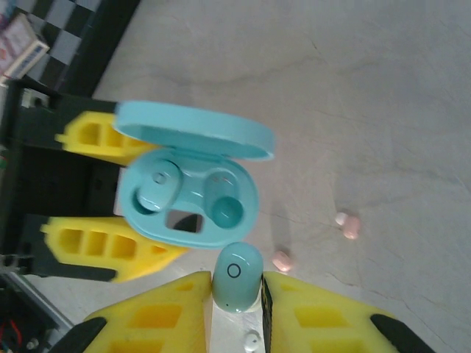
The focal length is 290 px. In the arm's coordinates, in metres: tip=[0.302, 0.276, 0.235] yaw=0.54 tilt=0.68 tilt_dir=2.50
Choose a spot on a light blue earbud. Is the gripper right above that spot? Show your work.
Light blue earbud: at (239, 265)
Where the gripper would land: (236, 286)
Offset right in the image ≈ 0.002 m
Offset up in the image ≈ 0.008 m
Image right, in the arm's axes = (cos(yaw), sin(yaw)) = (cos(0.54), sin(0.54)) = (0.858, 0.514)
Image up, in the arm's axes = (-sin(yaw), cos(yaw)) = (-0.514, 0.858)
Move = offset right × image right + offset up × image up = 0.002 × (0.858, 0.514) + 0.008 × (-0.514, 0.858) = (-0.002, 0.008) m
Target = tip + move = (0.302, 0.276) + (-0.002, 0.008) = (0.300, 0.284) m
Distance to move = √((-0.002)² + 0.008²) = 0.008 m
Lined up (within 0.02 m)? 0.008 < 0.02, so yes
